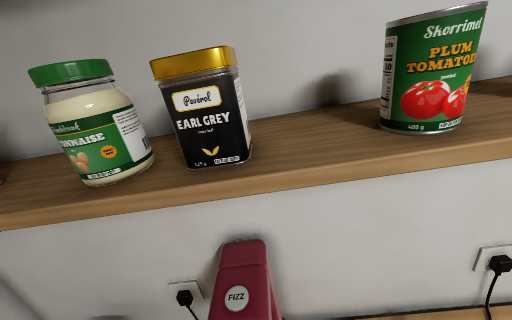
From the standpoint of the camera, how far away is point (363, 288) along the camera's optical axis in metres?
0.612

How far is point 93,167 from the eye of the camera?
0.768 feet

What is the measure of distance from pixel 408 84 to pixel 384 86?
2.9 cm

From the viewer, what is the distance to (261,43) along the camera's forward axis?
35.2cm

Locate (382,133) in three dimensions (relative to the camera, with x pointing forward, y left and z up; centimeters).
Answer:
(24.5, -14.4, 3.0)

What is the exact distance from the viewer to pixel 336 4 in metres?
0.329

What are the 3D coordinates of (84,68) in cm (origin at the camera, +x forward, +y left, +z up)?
(21.2, 16.8, 9.0)

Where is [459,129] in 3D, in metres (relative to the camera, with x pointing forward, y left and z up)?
(0.220, -0.208, 0.031)

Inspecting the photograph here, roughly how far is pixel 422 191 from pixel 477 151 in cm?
33.3

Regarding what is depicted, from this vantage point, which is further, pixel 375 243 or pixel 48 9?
pixel 375 243

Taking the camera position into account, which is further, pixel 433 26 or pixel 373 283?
pixel 373 283

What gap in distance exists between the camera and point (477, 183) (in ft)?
1.517

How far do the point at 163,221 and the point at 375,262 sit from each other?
551mm

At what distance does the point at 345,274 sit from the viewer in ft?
1.928

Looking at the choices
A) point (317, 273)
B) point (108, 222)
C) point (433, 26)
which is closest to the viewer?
point (433, 26)

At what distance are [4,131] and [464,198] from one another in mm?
966

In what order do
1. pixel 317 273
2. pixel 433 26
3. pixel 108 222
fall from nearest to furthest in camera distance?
pixel 433 26, pixel 108 222, pixel 317 273

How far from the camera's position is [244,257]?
0.468 meters

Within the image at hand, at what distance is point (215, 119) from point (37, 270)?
0.755 m

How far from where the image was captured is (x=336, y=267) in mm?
576

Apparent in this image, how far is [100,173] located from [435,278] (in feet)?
2.673

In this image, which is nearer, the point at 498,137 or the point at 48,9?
the point at 498,137

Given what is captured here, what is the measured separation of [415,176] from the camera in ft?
1.497
